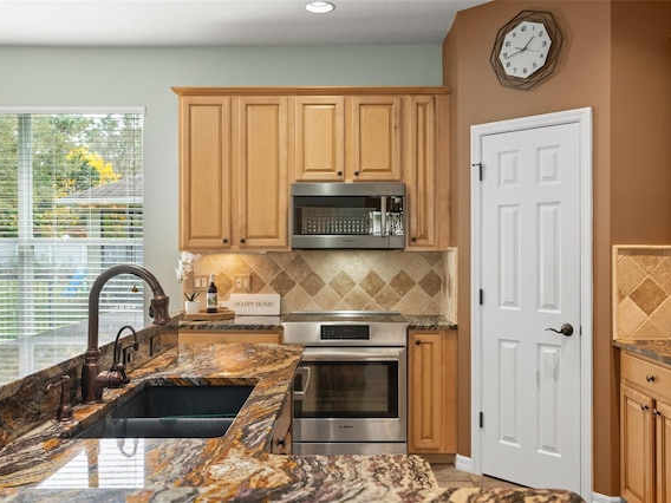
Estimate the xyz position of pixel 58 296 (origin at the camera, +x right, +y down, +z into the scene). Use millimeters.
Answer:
(-2093, 344, 4472)

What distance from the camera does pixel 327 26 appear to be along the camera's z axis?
3.97 m

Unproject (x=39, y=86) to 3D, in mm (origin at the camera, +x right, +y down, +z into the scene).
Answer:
(-2202, -1227, 4407)

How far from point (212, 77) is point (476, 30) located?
196 cm

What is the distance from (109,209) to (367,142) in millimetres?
2027

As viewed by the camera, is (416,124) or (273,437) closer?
(273,437)

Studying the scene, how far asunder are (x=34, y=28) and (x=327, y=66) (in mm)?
2033

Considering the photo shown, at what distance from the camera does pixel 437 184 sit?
12.8ft

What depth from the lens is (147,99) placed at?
4395 millimetres

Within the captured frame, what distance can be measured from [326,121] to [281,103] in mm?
328

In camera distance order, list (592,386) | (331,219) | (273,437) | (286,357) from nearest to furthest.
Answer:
(273,437), (286,357), (592,386), (331,219)

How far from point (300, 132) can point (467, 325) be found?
1.68 m

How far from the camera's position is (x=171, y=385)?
1.96m

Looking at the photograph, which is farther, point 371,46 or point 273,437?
point 371,46

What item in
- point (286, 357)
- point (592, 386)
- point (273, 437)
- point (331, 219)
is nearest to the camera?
point (273, 437)

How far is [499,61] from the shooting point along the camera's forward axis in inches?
134

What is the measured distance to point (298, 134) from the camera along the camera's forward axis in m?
3.97

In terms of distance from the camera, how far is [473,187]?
3.57 meters

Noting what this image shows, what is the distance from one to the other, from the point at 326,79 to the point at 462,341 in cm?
214

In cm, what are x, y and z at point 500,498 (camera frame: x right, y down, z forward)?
(27, 40, 94)

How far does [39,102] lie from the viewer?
4403mm

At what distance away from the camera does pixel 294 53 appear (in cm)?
436

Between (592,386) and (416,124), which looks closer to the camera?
(592,386)
